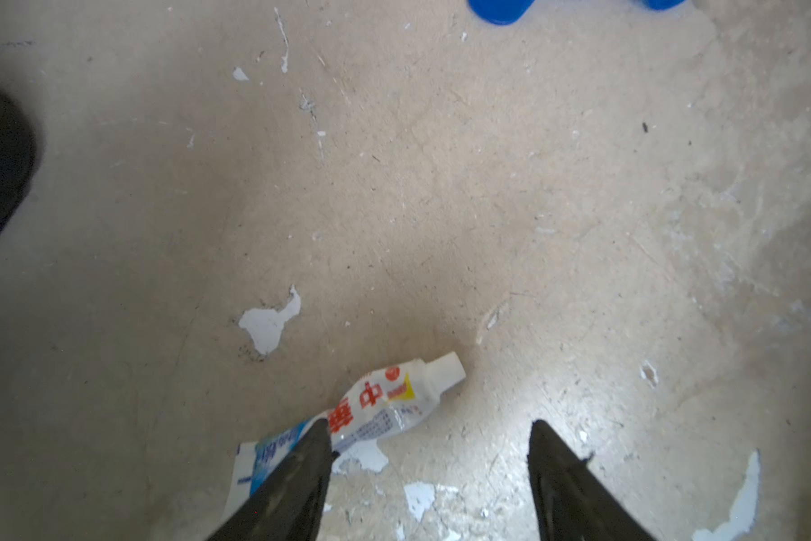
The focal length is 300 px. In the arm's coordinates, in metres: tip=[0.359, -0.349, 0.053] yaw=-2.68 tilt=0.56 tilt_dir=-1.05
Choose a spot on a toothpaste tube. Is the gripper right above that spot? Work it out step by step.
Toothpaste tube: at (379, 412)
Where the gripper would land: (432, 409)
Gap right in the image ≈ -0.022 m
Gap up in the image ≈ -0.002 m
Image right, in the arm's axes = (cos(yaw), sin(yaw)) = (cos(-2.68), sin(-2.68)) = (-0.895, -0.445)
Image up, in the arm's axes = (-sin(yaw), cos(yaw)) = (0.445, -0.895)
Move = gap right * image right + gap up * image up = -0.022 * (-0.895, -0.445) + (-0.002) * (0.445, -0.895) = (0.019, 0.012) m
New position = tip + move = (0.359, -0.349) + (0.019, 0.012) = (0.378, -0.337) m
Length of the move = sqrt(0.019^2 + 0.012^2) = 0.022 m
Lined up (within 0.02 m)? 0.022 >= 0.02, so no
